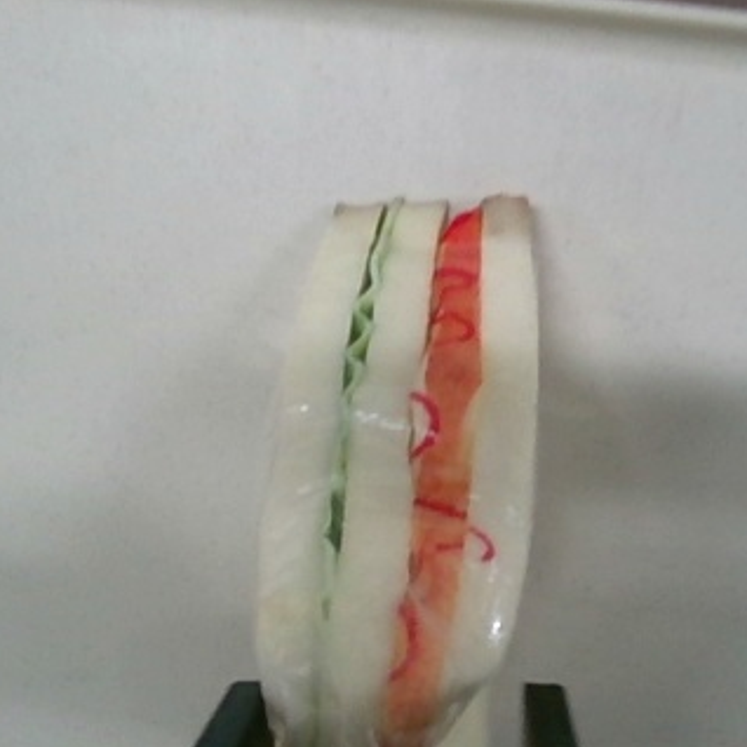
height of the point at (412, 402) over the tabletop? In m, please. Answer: 0.071 meters
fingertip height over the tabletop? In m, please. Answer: 0.076 meters
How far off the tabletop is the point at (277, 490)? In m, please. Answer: 0.075 meters
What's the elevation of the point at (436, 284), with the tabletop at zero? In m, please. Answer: 0.054 meters
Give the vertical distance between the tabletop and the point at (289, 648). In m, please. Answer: 0.087 meters
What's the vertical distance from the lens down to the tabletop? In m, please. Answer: 0.222 meters
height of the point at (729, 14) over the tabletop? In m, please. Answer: 0.000 meters
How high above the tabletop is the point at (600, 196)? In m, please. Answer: 0.000 meters
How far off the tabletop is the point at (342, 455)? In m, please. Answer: 0.074 meters
